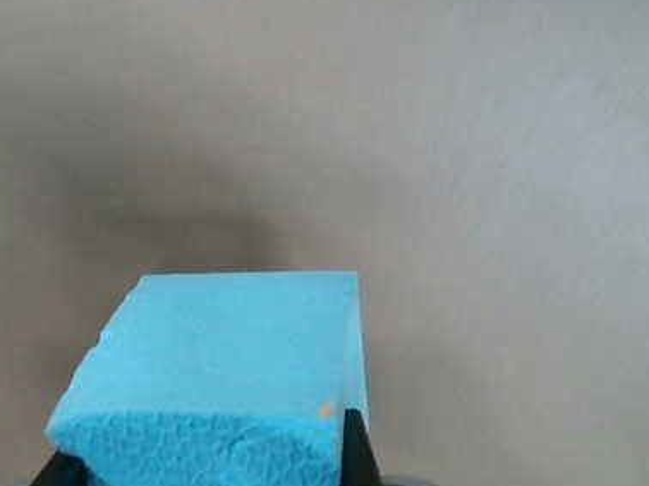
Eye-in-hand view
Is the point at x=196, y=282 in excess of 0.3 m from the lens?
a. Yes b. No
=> b. No
